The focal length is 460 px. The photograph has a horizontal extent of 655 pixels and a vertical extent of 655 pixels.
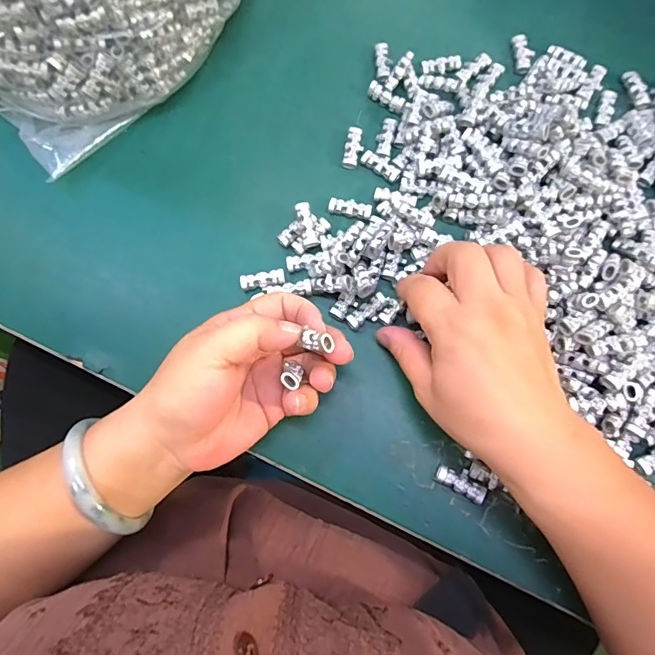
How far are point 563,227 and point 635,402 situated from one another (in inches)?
4.56

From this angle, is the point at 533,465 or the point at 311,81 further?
the point at 311,81

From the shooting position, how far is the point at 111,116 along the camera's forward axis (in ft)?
1.100

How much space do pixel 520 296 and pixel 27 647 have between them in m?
0.265

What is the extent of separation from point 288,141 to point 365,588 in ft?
0.997

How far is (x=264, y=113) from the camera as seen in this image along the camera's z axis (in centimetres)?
34.6

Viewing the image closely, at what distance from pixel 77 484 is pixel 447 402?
0.196 m

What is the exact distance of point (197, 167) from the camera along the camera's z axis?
334mm

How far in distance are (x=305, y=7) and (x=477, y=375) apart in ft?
1.079

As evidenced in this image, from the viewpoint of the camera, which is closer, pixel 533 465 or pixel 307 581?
pixel 533 465

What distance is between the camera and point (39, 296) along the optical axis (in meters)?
0.311

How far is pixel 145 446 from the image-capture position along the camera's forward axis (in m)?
0.233

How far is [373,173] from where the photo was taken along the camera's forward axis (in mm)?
329

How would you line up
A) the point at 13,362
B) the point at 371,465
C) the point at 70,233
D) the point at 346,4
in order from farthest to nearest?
the point at 13,362
the point at 346,4
the point at 70,233
the point at 371,465

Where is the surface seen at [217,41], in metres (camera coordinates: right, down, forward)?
(-0.087, -0.226, 0.358)

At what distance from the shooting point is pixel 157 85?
32.4cm

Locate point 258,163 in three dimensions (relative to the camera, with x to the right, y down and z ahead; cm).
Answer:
(-5.1, -12.1, 33.5)

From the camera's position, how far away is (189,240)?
319 millimetres

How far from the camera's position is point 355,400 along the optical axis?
0.298m

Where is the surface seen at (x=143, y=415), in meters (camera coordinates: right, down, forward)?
(-0.093, 0.045, 0.230)

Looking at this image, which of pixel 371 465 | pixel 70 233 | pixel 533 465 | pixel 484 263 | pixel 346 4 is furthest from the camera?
pixel 346 4

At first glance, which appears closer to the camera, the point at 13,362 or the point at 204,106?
the point at 204,106

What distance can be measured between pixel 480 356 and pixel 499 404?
0.025 metres
